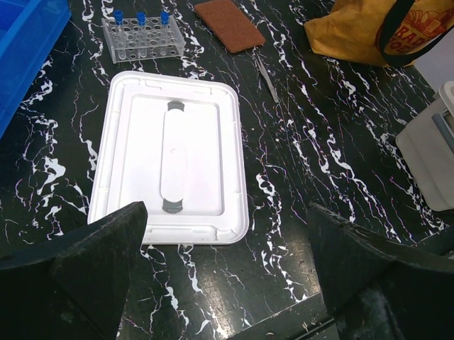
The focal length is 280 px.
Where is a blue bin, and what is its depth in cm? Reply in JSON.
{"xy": [32, 24], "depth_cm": 40.9}
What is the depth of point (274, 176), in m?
0.472
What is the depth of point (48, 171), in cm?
38.4
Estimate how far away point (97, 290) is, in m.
0.095
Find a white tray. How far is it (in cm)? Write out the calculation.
Position in the image: (172, 157)
Edges: (99, 151), (244, 171)
Span in pixels = sqrt((244 - 99)**2 + (171 - 151)**2) = 146 px
True span ~ 22.0 cm
Depth = focal length * true span / span in pixels = 280 * 22.0 / 146 = 42.2 cm
